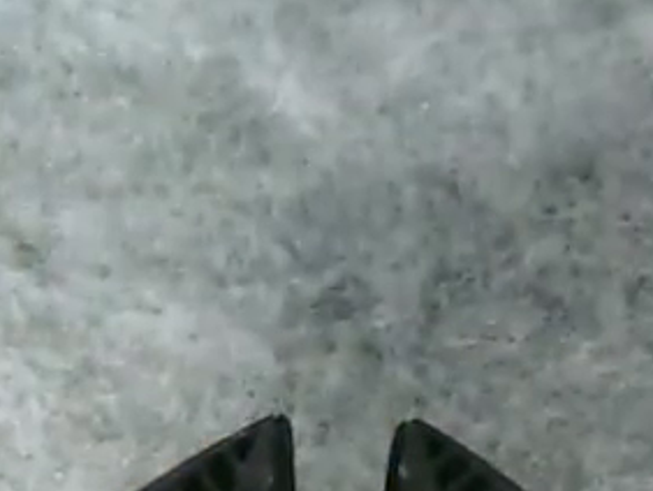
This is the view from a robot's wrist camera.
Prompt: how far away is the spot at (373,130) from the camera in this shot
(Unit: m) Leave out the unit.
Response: 0.132

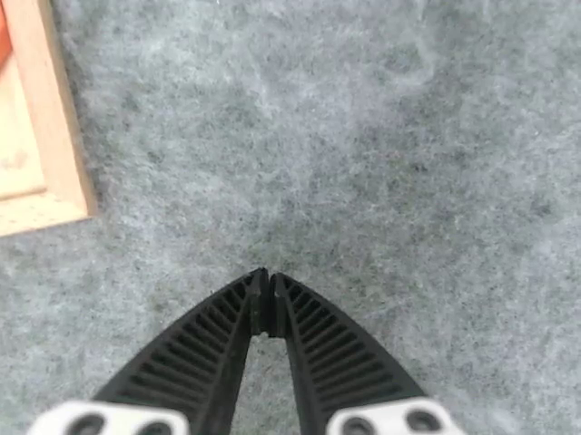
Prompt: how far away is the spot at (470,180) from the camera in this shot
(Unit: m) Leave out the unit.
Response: 0.142

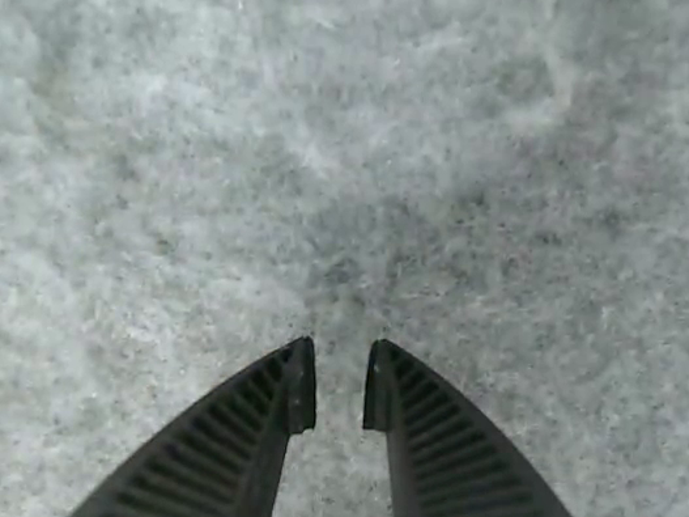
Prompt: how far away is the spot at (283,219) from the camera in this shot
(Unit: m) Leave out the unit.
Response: 0.133

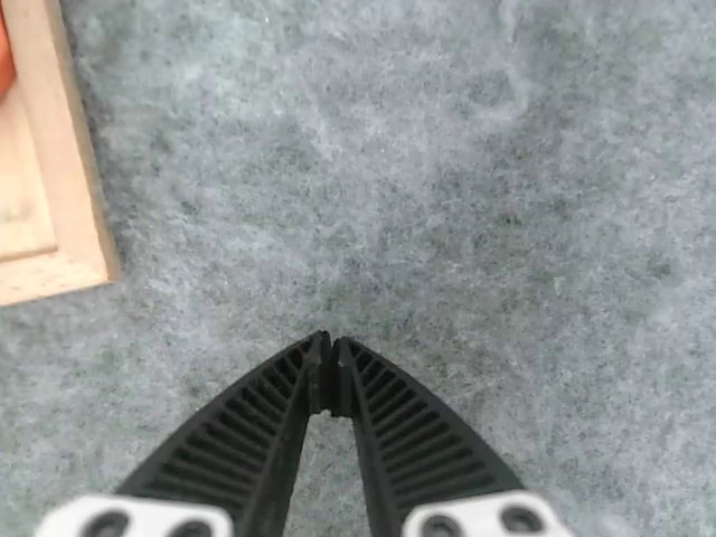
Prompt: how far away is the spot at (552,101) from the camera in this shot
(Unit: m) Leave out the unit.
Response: 0.143

